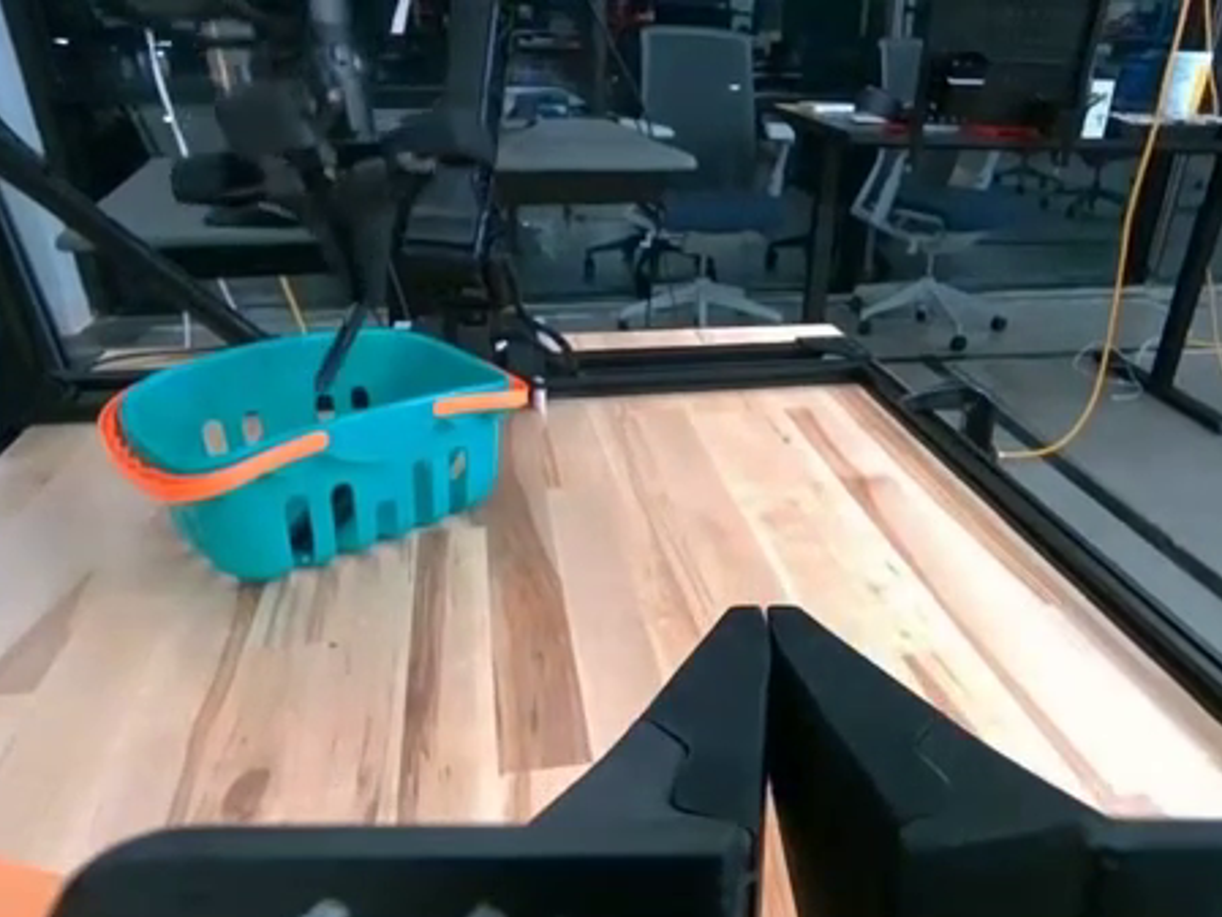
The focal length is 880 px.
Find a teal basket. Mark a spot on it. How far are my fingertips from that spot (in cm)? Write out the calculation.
Where the fingertips would meet: pixel (770, 641), depth ≈ 10.9 cm
Teal basket: pixel (300, 474), depth ≈ 49.5 cm
Forward = object depth - fingertip depth = 49.5 - 10.9 = 38.6 cm
Right of the fingertips ≈ -22.7 cm
Down from the fingertips ≈ -2.8 cm
Straight-line distance = √(forward² + right² + down²) = √(38.6² + (-22.7)² + (-2.8)²) = 44.9 cm
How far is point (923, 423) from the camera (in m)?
0.758
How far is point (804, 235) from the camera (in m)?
3.561
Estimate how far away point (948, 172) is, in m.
3.551
